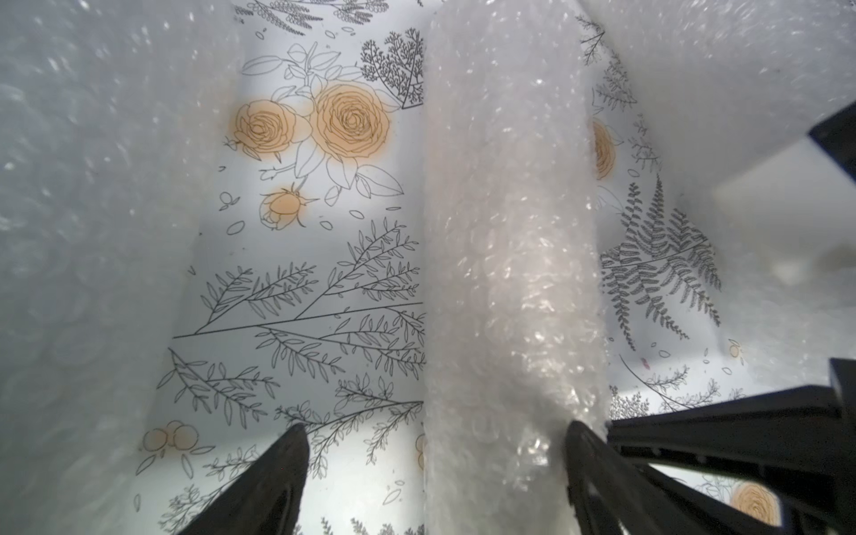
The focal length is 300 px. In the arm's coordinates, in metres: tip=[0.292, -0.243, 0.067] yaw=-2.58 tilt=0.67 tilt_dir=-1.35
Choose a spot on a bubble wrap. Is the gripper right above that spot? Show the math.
Bubble wrap: at (117, 75)
Where the gripper would land: (403, 393)
Gap right in the picture: about -0.091 m
Gap up in the picture: about 0.097 m
Picture right, in the arm's axes = (cos(yaw), sin(yaw)) = (cos(-2.58), sin(-2.58)) = (-0.846, -0.533)
Picture up, in the arm's axes = (-sin(yaw), cos(yaw)) = (0.533, -0.846)
Move = gap right * picture right + gap up * picture up = -0.091 * (-0.846, -0.533) + 0.097 * (0.533, -0.846) = (0.129, -0.034) m
New position = tip + move = (0.292, -0.243) + (0.129, -0.034) = (0.421, -0.277) m
Distance to move = sqrt(0.129^2 + (-0.034)^2) = 0.133 m
Lined up (within 0.02 m)? 0.133 >= 0.02, so no
